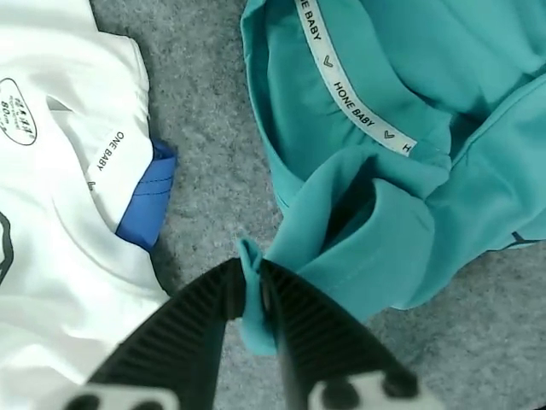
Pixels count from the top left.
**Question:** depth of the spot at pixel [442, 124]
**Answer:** approximately 6.8 inches

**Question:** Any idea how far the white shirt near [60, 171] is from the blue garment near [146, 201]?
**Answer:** approximately 1.7 inches

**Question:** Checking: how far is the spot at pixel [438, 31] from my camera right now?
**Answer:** approximately 6.7 inches

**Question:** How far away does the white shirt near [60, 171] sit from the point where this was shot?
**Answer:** approximately 7.4 inches

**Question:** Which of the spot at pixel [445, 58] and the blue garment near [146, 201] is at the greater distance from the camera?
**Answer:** the blue garment near [146, 201]

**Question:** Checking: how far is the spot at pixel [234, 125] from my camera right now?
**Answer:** approximately 7.7 inches

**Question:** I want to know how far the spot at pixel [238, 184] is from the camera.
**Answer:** approximately 8.1 inches

